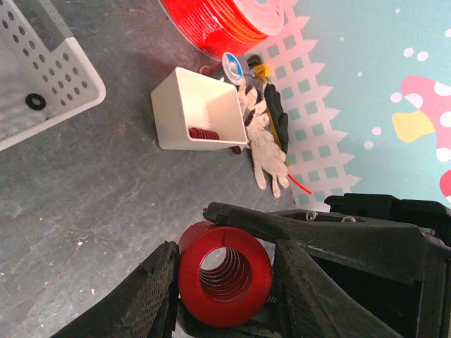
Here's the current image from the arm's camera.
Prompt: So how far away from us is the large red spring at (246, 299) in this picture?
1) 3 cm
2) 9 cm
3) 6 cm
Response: 2

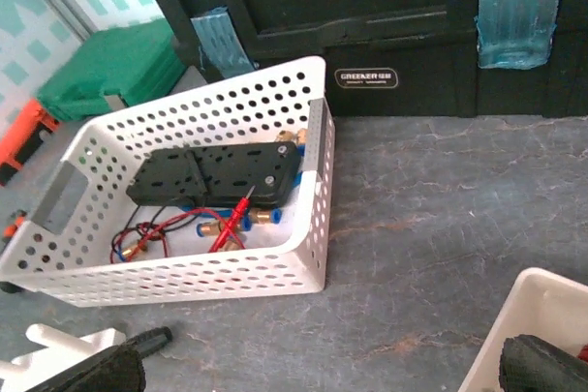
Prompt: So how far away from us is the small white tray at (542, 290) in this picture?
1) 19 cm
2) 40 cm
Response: 1

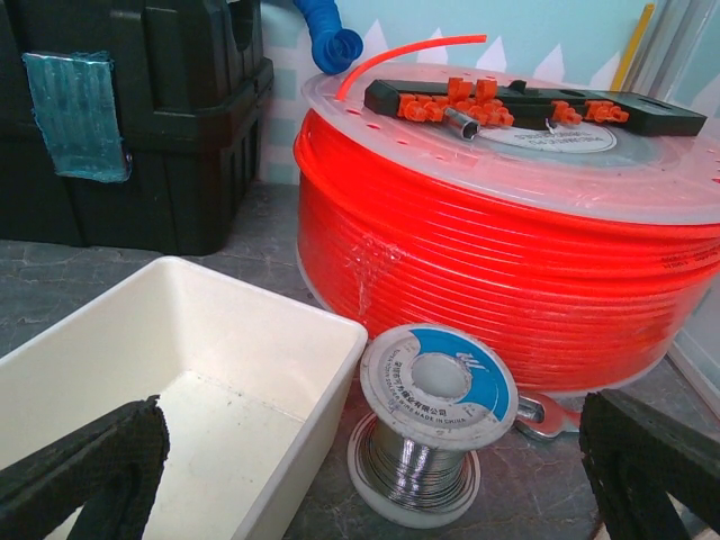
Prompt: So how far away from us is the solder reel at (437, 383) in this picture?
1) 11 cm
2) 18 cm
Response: 2

